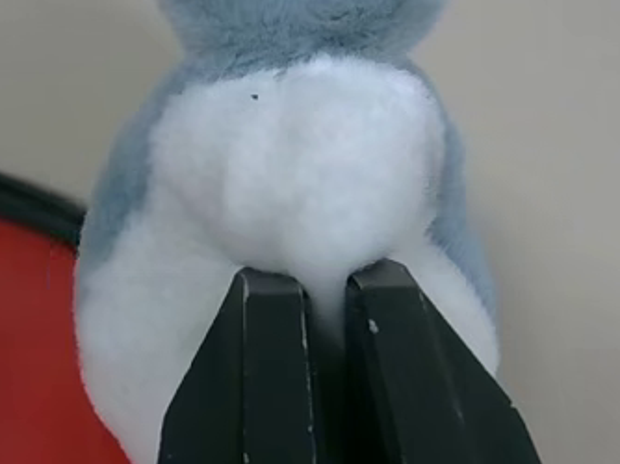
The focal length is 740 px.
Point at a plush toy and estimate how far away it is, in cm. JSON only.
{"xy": [296, 153], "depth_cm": 8.9}
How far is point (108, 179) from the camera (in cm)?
11.2
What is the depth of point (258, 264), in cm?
9.0
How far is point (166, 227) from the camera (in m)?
0.102
